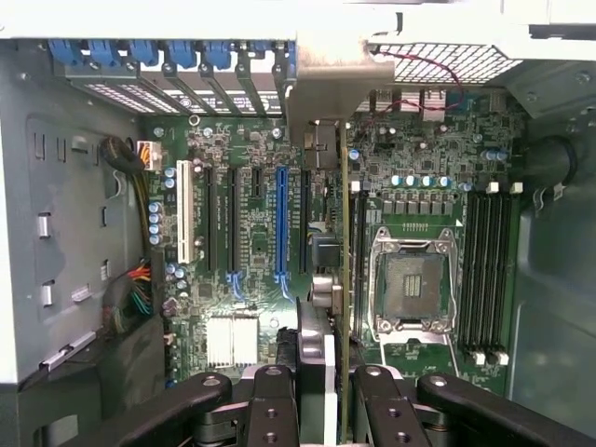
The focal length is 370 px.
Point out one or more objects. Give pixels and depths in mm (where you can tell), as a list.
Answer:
- gpu (345,279)
- chip socket (410,285): 320 mm
- motherboard (250,233): 317 mm

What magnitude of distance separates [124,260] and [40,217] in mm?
99

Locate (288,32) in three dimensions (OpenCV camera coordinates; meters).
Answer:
(-0.004, -0.085, 0.159)

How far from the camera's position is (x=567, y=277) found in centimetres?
25.9

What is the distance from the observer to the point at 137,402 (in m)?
0.257

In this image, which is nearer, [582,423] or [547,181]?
[582,423]

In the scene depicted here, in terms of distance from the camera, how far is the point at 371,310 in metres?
0.323

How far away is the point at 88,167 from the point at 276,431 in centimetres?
22.7

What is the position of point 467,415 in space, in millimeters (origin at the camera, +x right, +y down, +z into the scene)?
(42, 46, 89)

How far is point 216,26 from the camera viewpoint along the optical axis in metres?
0.159

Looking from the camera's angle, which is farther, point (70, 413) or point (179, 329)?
point (179, 329)

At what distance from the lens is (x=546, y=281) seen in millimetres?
283

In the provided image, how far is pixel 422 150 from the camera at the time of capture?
30.8cm

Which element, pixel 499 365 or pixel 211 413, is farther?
pixel 499 365

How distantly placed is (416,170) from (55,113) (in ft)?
0.860

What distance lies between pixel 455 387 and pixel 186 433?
7.0 centimetres

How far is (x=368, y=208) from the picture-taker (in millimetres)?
315

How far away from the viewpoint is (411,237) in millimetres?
317
